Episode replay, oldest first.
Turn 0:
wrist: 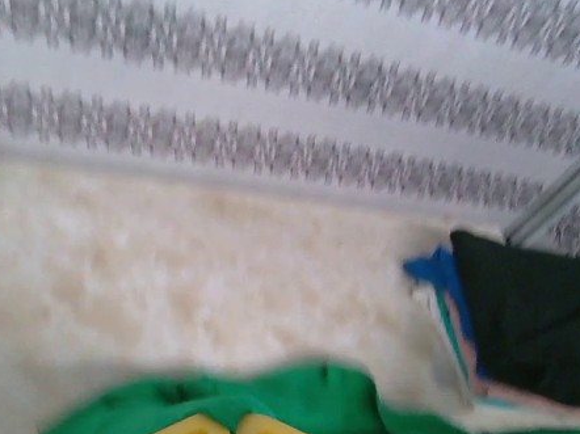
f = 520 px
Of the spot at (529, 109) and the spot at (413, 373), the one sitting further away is the spot at (529, 109).
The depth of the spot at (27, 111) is 60 cm.
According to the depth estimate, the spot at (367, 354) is 66 cm from the camera.
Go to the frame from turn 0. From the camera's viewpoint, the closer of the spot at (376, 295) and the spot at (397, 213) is the spot at (376, 295).
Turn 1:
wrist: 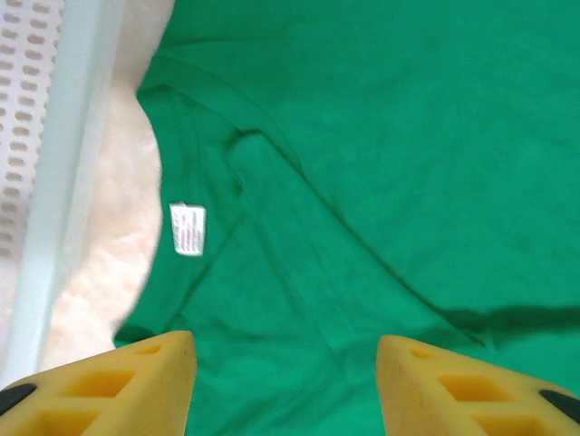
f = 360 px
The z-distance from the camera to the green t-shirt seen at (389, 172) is 24 cm.
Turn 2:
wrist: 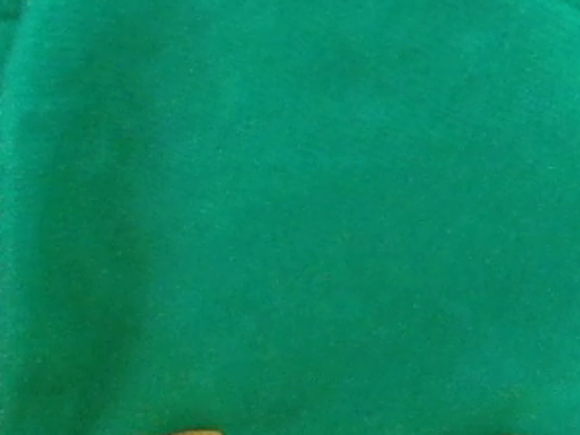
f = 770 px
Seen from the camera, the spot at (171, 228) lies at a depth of 9 cm.
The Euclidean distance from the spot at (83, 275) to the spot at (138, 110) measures 2 cm.
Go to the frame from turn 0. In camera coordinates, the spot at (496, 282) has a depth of 70 cm.
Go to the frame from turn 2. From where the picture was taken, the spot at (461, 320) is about 9 cm away.
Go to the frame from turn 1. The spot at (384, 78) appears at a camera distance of 23 cm.
